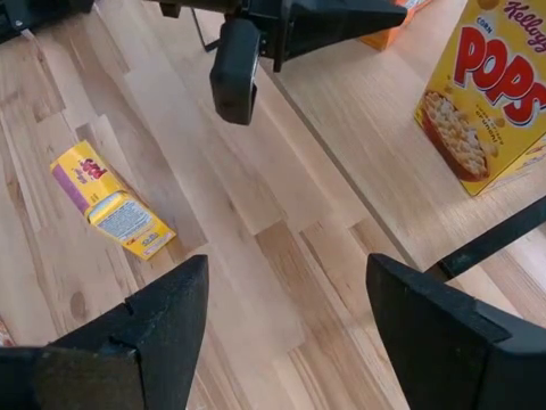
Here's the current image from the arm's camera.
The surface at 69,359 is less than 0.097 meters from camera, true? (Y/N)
Y.
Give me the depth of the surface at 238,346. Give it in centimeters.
35.7
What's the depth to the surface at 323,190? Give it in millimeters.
413
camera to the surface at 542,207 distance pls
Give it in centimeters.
20.1
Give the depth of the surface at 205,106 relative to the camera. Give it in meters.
0.470
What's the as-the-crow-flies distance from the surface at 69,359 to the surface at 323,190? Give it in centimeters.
38.1
